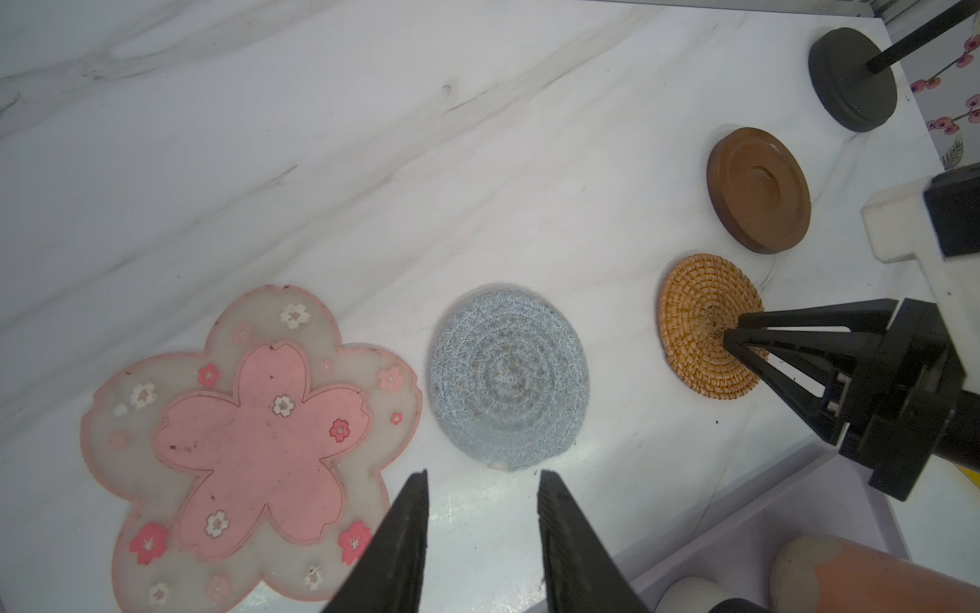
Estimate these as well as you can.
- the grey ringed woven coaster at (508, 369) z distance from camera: 217 mm
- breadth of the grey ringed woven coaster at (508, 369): 105 mm
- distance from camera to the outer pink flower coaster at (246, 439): 177 mm
